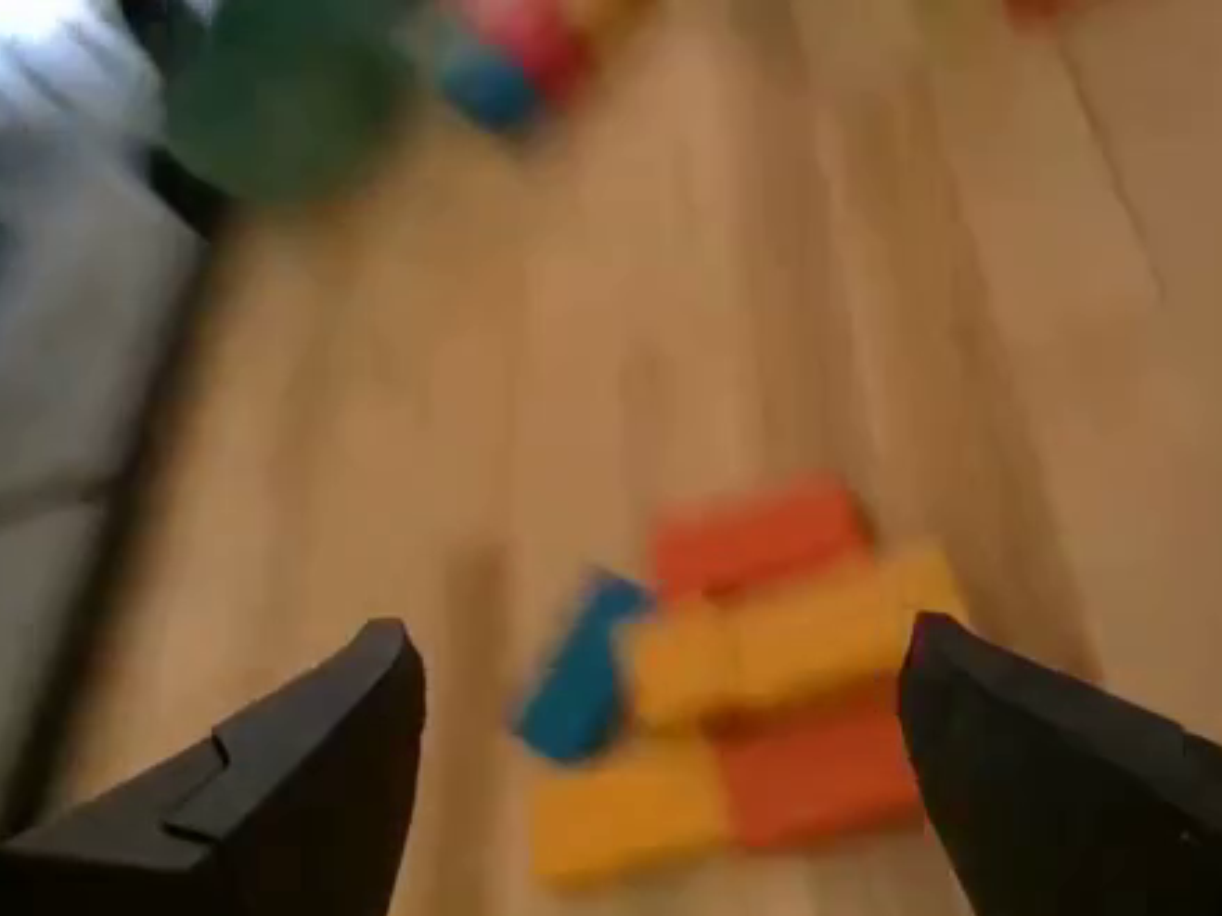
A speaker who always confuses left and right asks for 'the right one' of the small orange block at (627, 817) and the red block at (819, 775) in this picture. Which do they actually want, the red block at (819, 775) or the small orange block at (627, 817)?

the small orange block

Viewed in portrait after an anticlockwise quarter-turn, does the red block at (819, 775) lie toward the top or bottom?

top

